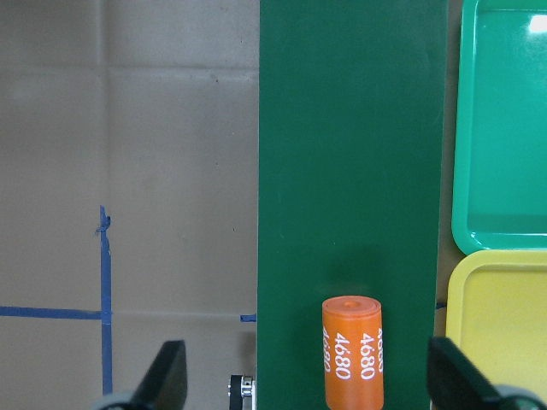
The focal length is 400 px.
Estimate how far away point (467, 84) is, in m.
0.35
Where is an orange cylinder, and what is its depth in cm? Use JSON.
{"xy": [352, 318], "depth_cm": 28.4}
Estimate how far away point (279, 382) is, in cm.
33.4
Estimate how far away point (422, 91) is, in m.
0.32
